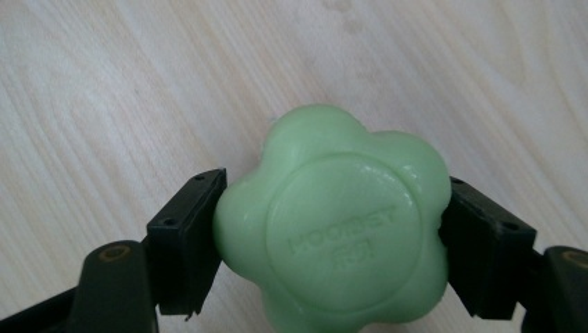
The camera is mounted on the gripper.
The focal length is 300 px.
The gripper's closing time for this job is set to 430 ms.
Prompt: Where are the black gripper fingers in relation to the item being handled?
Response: The black gripper fingers are on the left and right sides of the green item.

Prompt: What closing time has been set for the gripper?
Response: 430 ms

Prompt: How far does the surface at (237,151) lie from the point of view of this shot? Measure in cm.
Response: 12.5 cm

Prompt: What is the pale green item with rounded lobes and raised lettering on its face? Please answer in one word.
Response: Soap

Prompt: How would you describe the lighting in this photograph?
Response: The lighting is soft and rather dim, with no harsh glare.

Prompt: Camera distance of the surface at (135,308)? Measure in cm.
Response: 5.0 cm

Prompt: So how far away from us is the green flower-shaped soap at (333,225) in this picture? Measure in cm.
Response: 6.8 cm

